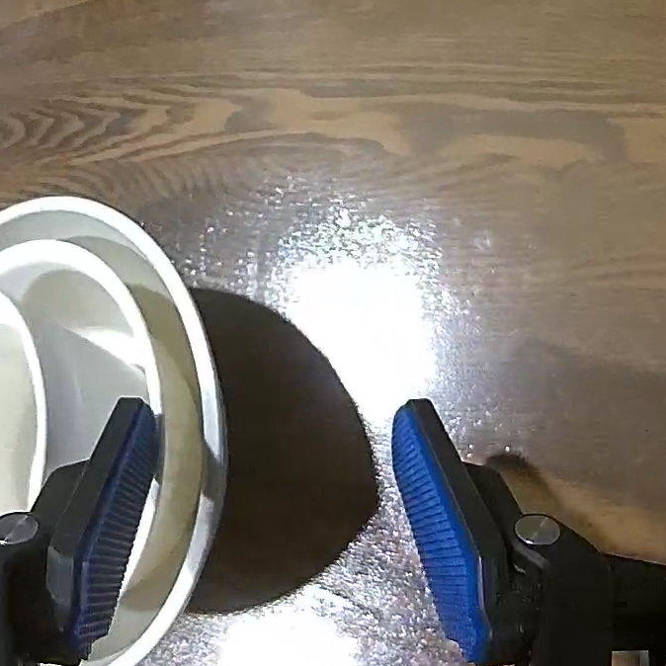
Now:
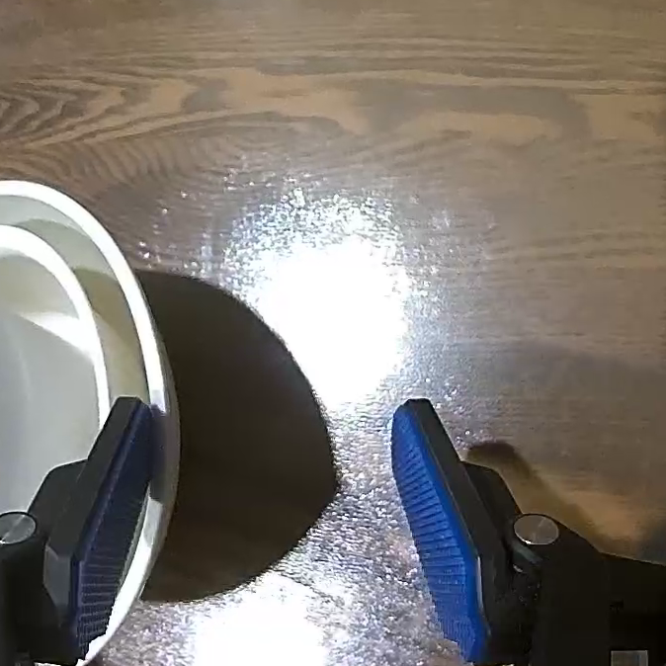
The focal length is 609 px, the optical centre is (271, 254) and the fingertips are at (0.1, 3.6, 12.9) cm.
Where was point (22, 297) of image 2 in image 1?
[74, 312]
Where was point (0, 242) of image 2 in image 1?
[51, 257]
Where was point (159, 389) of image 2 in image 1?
[212, 405]
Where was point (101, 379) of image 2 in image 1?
[154, 395]
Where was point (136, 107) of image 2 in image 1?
[181, 125]
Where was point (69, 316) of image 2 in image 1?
[121, 332]
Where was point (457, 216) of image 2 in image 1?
[500, 238]
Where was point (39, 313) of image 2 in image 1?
[89, 328]
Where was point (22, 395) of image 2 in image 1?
[73, 409]
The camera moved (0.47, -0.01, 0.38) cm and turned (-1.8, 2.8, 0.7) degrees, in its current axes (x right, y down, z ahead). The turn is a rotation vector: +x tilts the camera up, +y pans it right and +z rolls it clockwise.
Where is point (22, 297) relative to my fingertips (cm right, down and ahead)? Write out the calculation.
In image 1: (74, 312)
Lens distortion: too large to triangulate
Depth ≈ 16.1 cm
Right of the camera ≈ -7.0 cm
Down from the camera ≈ 1.2 cm
From the fingertips = (right, down, depth) − fingertips = (-7.0, 1.2, 16.1) − (0.1, 3.6, 12.9) = (-7.1, -2.4, 3.2) cm
Would the fingertips close on that exact spot? no
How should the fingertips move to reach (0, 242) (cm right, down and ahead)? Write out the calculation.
In image 1: (51, 257)
Lens distortion: too large to triangulate
Depth ≈ 15.2 cm
Right of the camera ≈ -7.3 cm
Down from the camera ≈ -0.3 cm
From the fingertips = (right, down, depth) − fingertips = (-7.3, -0.3, 15.2) − (0.1, 3.6, 12.9) = (-7.4, -3.9, 2.3) cm
Would the fingertips close on that exact spot? no
